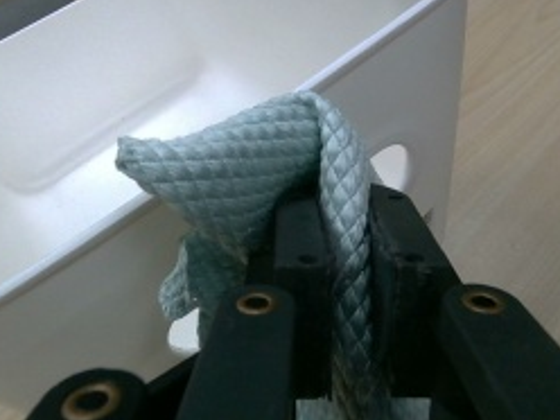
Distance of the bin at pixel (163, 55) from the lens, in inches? 13.3 inches.
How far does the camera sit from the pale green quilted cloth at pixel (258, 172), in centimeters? 9.4 centimeters.
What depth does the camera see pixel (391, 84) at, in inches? 5.0 inches.
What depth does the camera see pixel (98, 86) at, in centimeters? 32.4 centimeters.
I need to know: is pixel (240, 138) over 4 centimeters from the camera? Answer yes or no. Yes.
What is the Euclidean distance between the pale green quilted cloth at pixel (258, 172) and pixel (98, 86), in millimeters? 269 millimeters.
